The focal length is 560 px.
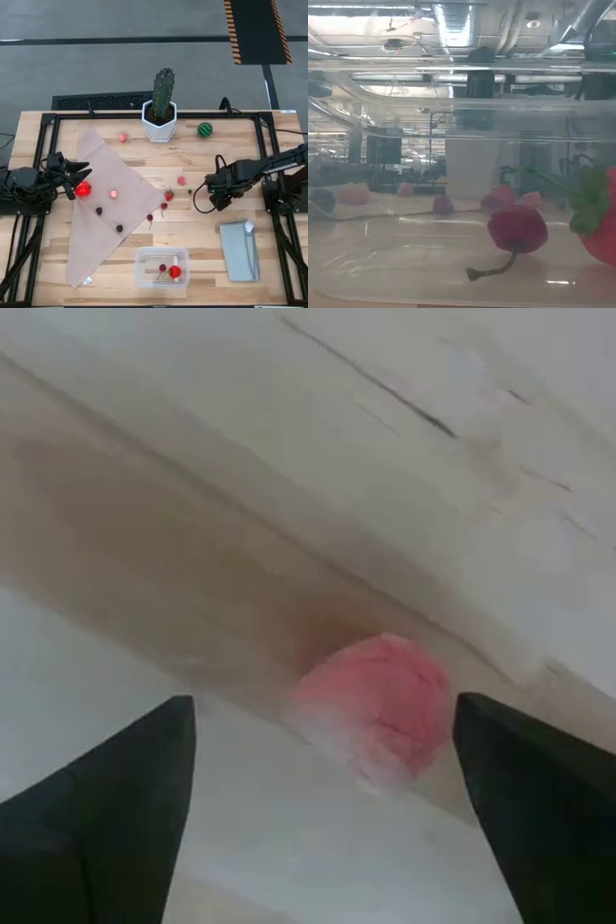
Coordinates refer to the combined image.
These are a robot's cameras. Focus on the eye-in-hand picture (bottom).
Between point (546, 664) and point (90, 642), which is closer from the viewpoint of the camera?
point (90, 642)

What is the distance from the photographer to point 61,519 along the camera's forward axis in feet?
0.310

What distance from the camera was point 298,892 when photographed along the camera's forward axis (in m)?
0.134

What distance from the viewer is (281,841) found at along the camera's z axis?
0.417 ft

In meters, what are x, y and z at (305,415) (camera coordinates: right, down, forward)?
(-0.001, -0.035, 0.096)

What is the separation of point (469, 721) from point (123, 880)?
0.064 metres

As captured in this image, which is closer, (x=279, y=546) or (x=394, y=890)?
(x=279, y=546)

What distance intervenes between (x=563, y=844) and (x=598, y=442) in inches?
2.90

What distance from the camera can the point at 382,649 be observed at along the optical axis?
0.104m

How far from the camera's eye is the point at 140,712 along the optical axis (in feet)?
0.360

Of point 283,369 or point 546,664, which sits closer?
point 283,369

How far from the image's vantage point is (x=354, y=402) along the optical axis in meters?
0.097

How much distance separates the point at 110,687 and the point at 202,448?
1.92 inches

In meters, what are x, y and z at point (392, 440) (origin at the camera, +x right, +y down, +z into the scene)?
(0.015, -0.031, 0.100)

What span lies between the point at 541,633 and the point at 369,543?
0.145ft

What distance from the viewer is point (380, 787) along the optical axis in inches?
4.23

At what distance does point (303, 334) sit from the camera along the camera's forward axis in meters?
0.092

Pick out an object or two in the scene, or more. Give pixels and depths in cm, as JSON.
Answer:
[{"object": "small pink fruit", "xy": [377, 706], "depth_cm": 10.1}]
